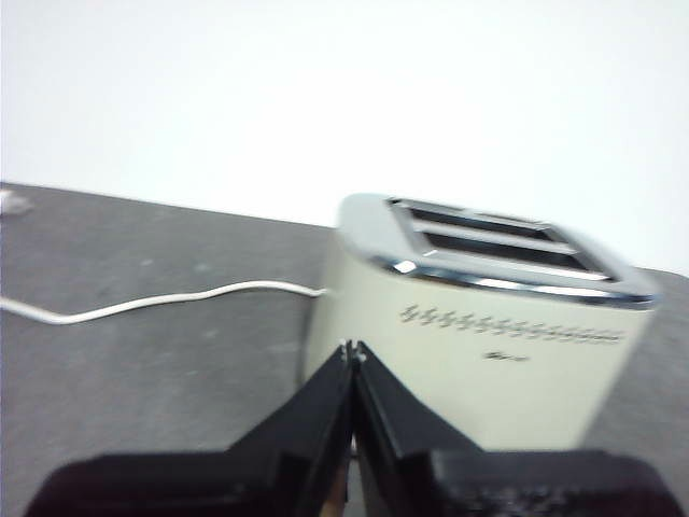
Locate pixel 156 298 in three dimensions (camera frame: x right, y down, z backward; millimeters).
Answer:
(-212, 43, -530)

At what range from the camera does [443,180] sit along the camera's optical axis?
84.4cm

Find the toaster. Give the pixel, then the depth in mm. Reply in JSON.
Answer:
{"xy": [484, 334], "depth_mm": 338}

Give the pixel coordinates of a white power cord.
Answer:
(162, 299)

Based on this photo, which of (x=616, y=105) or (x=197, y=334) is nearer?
(x=197, y=334)

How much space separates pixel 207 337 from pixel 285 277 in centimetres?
16.7

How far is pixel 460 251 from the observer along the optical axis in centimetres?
35.3

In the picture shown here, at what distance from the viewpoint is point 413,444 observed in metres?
0.080

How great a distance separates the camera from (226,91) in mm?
715

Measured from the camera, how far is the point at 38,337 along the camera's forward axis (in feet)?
1.466

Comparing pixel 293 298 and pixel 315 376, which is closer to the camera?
pixel 315 376

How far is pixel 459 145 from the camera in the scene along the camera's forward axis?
0.818 metres

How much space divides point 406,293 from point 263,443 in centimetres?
24.4

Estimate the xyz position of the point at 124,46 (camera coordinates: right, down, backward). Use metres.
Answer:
(-0.309, -0.288, -0.666)

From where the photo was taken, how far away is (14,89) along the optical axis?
0.665 m

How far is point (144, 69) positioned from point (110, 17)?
0.072 m

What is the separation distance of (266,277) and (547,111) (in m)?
0.541

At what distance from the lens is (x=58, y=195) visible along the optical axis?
28.35 inches

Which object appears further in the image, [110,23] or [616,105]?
[616,105]
